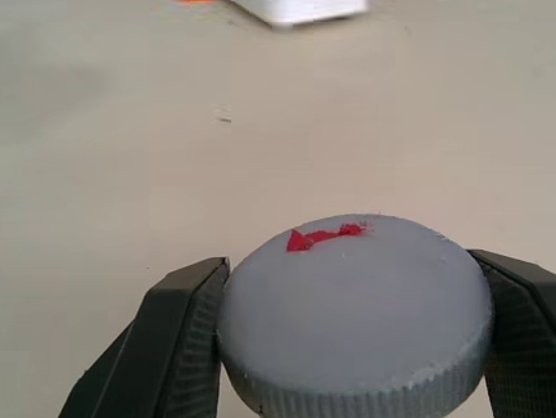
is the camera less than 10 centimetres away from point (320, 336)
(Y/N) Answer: Y
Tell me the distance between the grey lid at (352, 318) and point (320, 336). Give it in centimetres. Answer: 0.6 centimetres
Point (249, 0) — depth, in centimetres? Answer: 37.0 centimetres
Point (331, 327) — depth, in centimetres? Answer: 7.6 centimetres
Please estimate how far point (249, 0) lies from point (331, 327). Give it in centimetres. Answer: 33.6 centimetres
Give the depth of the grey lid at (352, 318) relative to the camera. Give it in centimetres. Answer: 7.8 centimetres
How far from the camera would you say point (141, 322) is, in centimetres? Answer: 7.1 centimetres
